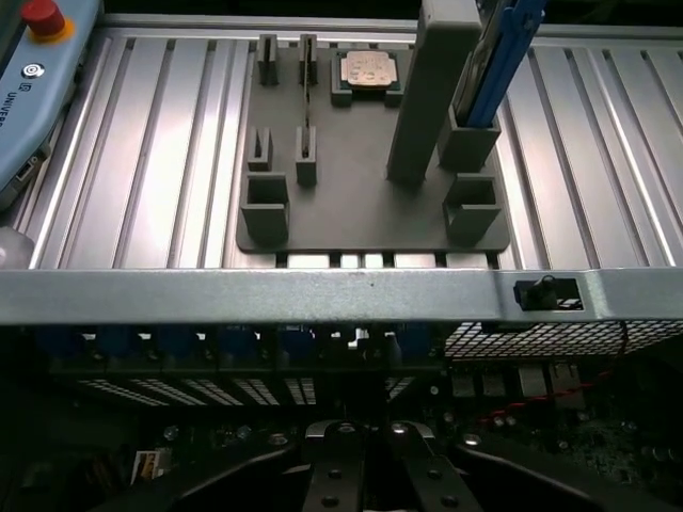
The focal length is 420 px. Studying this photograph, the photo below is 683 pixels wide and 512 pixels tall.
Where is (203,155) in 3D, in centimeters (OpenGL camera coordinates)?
(-11.6, 9.0, -35.4)

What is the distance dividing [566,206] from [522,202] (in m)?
0.036

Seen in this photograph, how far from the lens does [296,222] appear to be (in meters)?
0.322

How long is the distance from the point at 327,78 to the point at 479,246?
20.8 centimetres

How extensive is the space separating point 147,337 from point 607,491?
0.141 metres

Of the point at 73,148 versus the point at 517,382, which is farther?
the point at 73,148

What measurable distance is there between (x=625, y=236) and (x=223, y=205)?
32.1 cm

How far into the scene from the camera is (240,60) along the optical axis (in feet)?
1.330

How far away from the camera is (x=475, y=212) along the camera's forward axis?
29.0 cm

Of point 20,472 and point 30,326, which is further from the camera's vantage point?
point 20,472

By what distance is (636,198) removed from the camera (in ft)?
1.144

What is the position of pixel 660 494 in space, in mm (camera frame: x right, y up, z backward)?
(179, -131, -233)

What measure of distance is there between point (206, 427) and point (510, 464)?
19.6 centimetres

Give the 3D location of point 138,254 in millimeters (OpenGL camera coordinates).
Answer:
(-150, 5, -310)

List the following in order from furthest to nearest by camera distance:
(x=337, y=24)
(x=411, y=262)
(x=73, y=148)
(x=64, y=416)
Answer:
(x=337, y=24) → (x=73, y=148) → (x=411, y=262) → (x=64, y=416)

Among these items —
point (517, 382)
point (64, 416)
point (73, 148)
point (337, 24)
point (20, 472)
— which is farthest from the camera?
point (337, 24)

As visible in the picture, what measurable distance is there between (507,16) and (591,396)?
0.233 m

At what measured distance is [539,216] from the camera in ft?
1.102

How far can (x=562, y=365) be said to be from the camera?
0.772ft

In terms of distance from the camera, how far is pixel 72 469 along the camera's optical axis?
0.175m

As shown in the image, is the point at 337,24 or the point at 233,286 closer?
the point at 233,286

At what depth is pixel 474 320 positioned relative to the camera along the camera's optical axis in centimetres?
11.8

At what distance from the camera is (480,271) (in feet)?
0.410
